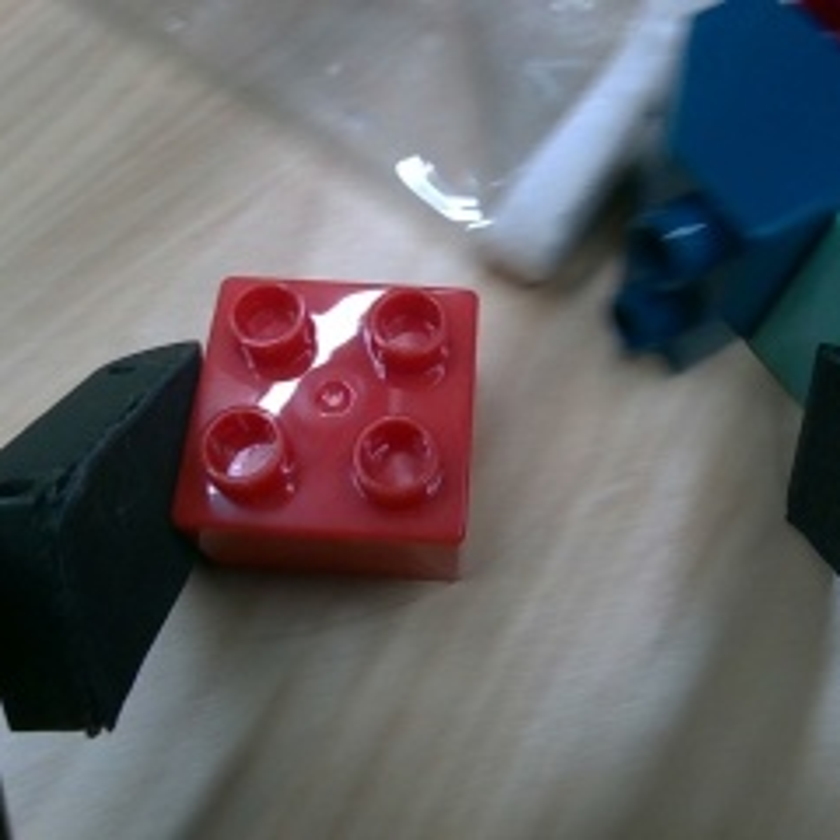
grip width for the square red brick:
1.2 inches
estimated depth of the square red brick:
3.2 inches
